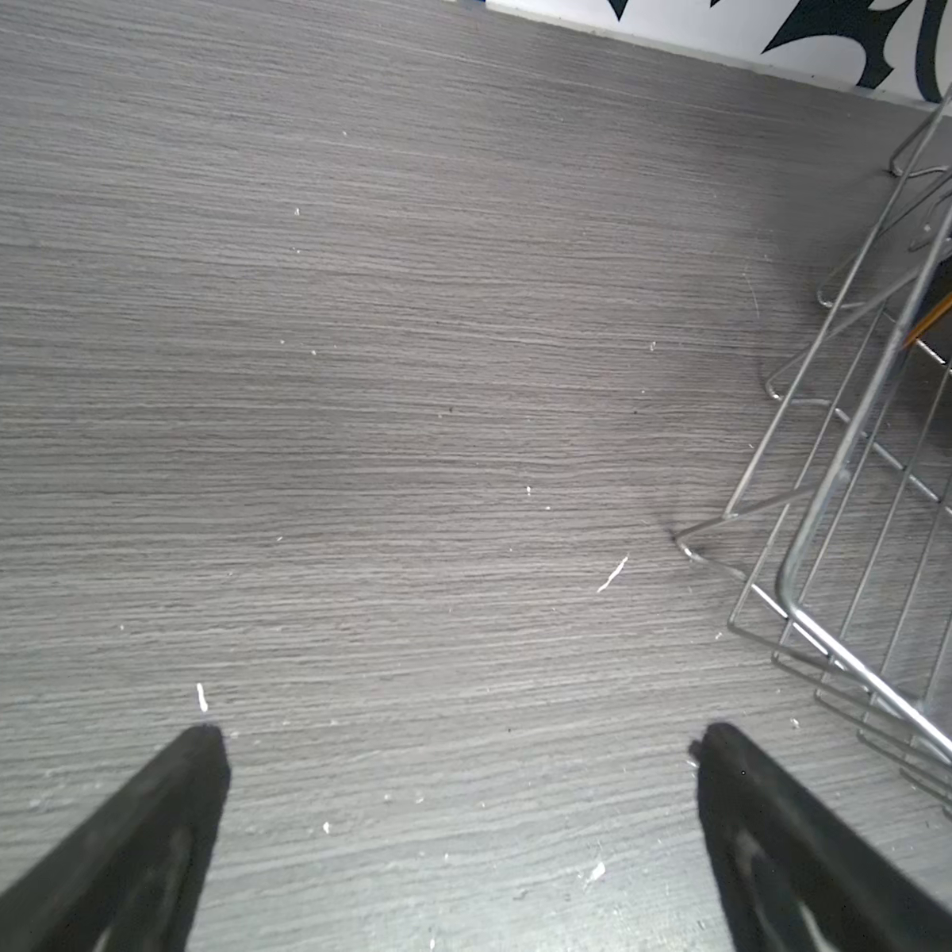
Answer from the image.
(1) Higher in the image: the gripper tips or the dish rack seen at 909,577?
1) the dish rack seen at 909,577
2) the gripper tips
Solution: 1
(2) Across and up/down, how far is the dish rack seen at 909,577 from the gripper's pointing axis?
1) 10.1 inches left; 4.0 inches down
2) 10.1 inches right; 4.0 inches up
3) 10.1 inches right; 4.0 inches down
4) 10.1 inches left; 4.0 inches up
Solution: 3
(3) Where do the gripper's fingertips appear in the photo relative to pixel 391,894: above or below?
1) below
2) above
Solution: 2
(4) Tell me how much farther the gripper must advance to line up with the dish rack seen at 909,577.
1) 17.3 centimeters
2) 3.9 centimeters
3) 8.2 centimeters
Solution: 1
